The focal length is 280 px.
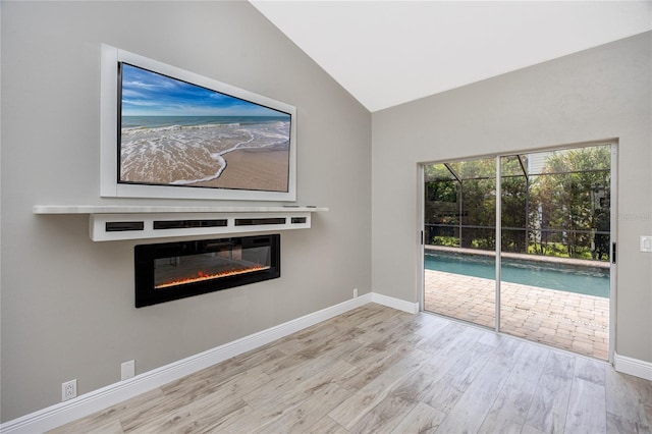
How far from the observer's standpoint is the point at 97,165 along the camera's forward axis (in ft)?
6.60

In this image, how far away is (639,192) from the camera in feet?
7.95

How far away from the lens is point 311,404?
82.7 inches

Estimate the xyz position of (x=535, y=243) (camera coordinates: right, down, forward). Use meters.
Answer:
(2.28, 0.29, 3.10)

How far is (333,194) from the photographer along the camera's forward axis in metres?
3.75

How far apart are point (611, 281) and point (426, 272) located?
1.82 metres

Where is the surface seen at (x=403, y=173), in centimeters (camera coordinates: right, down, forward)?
(109, -61, 397)

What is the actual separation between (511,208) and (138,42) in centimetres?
390

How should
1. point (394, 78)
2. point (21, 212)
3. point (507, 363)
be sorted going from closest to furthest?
1. point (21, 212)
2. point (507, 363)
3. point (394, 78)

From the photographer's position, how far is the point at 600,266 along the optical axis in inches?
108

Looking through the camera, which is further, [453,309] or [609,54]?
[453,309]

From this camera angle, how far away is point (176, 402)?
83.2 inches

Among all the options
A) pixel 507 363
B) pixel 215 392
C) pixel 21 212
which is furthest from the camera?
pixel 507 363

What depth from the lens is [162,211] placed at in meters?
2.10

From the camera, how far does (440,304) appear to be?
391 centimetres

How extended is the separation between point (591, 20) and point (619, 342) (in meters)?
2.78

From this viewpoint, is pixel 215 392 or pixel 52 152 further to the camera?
pixel 215 392

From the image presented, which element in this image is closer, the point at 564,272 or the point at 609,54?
the point at 609,54

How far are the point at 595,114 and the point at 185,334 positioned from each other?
4.15 metres

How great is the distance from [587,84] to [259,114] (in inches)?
123

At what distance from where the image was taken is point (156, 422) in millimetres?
1915

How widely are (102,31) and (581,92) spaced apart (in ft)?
13.2

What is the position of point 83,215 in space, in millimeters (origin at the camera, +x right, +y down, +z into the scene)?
(-1675, -11, 1960)
